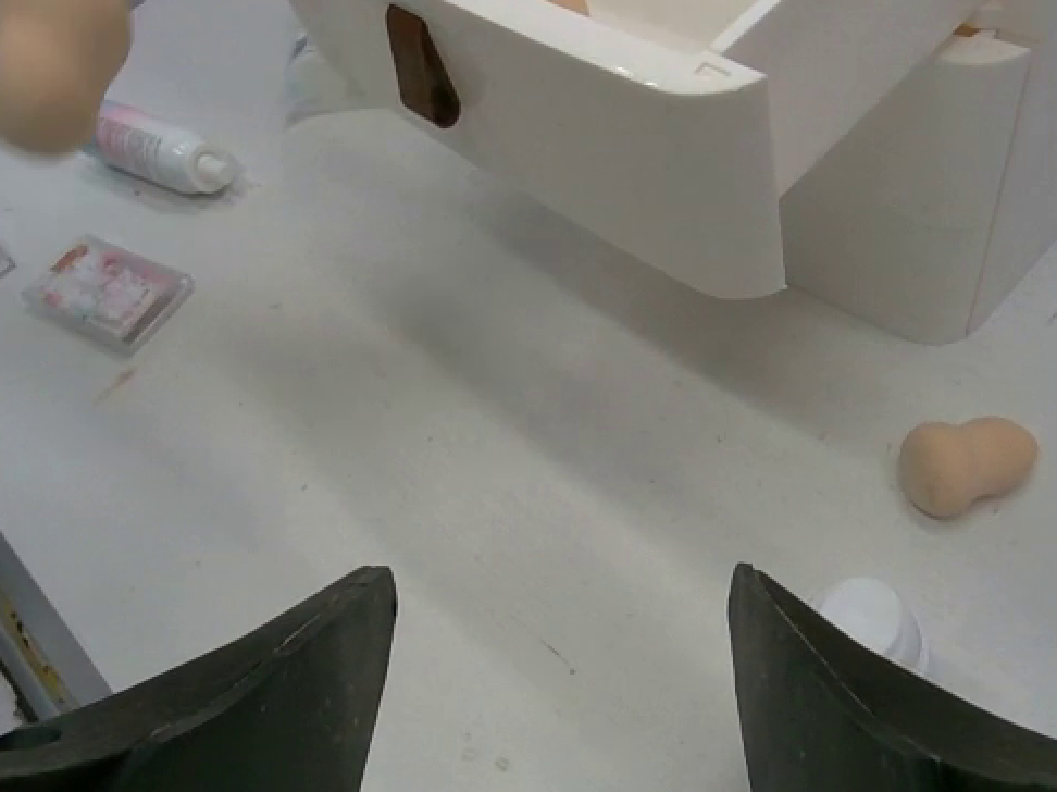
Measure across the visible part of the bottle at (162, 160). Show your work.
Physical span ≈ 4.1 cm
Edge pixels: (154, 182), (176, 127)
Span in pixels = √((176 - 154)² + (182 - 127)²) = 59 px
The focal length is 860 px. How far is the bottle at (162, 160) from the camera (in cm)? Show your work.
Distance = focal length × physical span / span in pixels = 860 × 4.1 / 59 = 59.8 cm
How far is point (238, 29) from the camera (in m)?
0.716
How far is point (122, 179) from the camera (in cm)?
63.8
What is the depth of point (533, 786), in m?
0.347
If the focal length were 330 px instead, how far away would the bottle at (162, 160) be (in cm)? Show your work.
Distance = focal length × physical span / span in pixels = 330 × 4.1 / 59 = 22.9 cm
